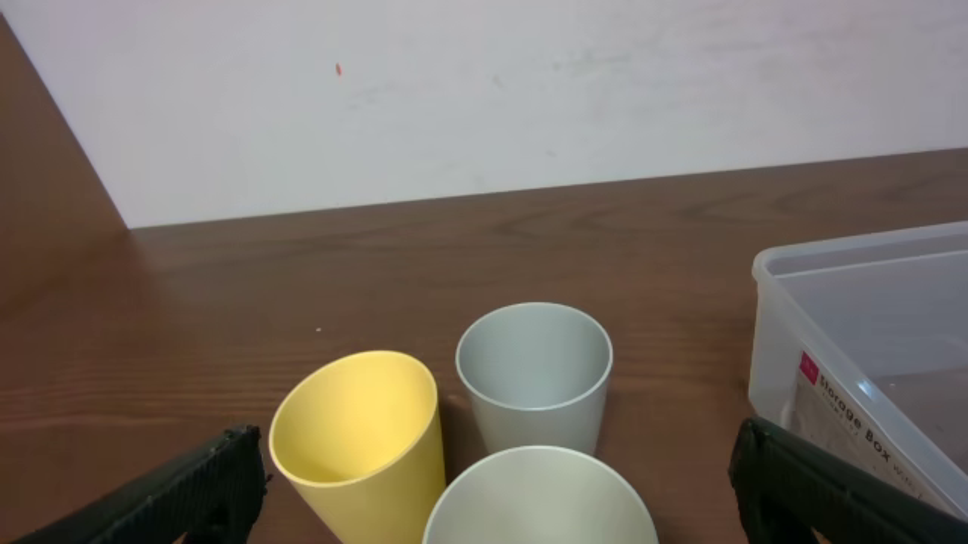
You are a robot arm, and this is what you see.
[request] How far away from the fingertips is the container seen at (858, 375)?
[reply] 17.3 centimeters
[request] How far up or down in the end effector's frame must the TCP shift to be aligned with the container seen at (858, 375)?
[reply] down 4.7 centimeters
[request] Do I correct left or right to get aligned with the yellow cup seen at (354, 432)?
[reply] left
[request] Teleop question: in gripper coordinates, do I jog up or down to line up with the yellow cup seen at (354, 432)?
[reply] down
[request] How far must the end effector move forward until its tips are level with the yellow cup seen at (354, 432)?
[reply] 13.3 centimeters
